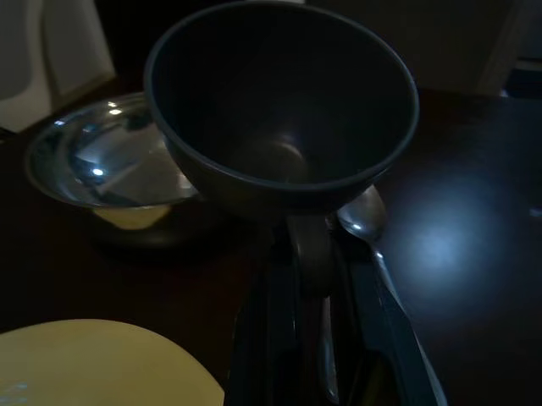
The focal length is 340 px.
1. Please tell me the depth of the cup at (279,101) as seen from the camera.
Approximately 0.152 metres.
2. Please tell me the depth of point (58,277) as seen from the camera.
Approximately 0.234 metres.
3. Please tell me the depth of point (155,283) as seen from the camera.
Approximately 0.227 metres.
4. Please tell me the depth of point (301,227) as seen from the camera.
Approximately 0.090 metres.
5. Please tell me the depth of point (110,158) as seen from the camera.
Approximately 0.274 metres.
